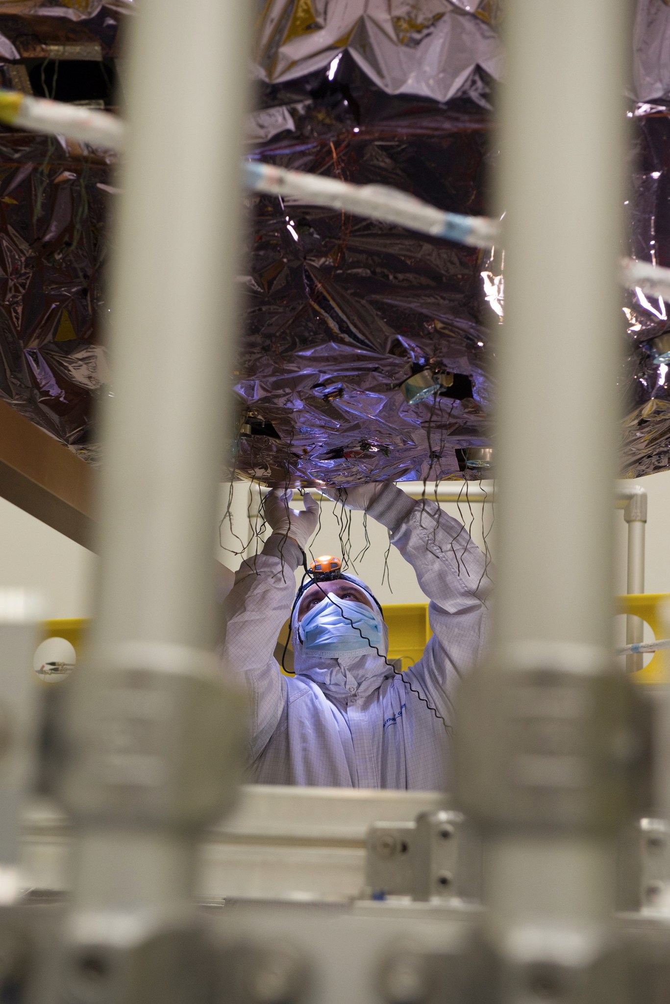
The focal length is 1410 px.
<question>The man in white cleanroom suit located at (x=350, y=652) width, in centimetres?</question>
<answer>52.6 cm</answer>
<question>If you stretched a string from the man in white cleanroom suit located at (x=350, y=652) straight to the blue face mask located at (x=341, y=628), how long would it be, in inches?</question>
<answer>1.9 in</answer>
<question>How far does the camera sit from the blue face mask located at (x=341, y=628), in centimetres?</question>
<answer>250.2 cm</answer>
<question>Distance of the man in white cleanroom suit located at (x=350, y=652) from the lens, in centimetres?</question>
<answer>251.2 cm</answer>
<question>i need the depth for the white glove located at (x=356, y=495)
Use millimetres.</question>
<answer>2337 mm</answer>
